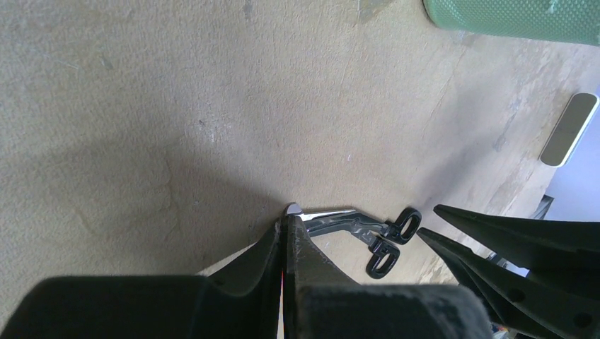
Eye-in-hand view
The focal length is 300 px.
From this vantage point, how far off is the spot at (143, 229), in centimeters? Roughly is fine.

11

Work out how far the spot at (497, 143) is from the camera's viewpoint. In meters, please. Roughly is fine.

0.30

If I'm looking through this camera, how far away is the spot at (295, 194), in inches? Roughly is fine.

6

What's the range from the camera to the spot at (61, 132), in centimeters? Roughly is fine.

8

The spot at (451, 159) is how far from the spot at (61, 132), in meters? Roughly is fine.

0.25

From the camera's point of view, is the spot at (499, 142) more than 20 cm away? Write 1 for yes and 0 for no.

1

